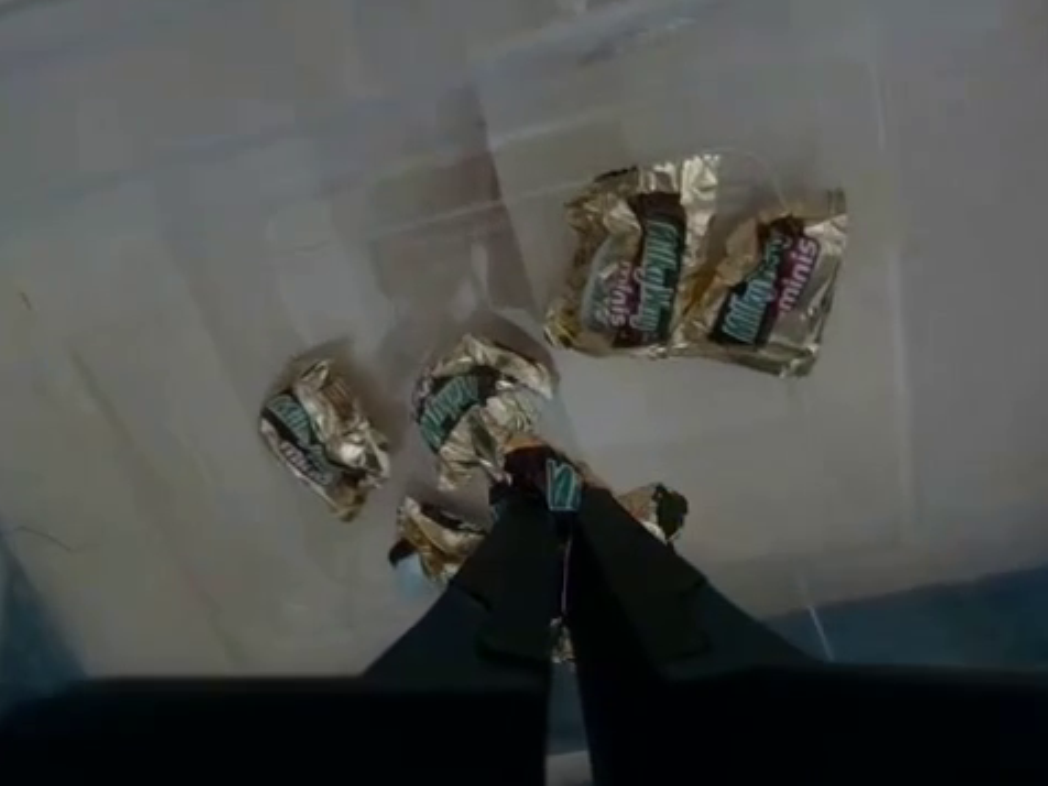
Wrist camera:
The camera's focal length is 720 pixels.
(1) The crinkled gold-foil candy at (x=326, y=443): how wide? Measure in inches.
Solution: 1.0 inches
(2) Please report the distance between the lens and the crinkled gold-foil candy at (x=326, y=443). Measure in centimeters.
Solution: 19.4 centimeters
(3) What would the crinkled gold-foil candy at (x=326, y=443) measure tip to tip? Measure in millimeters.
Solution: 39 millimeters
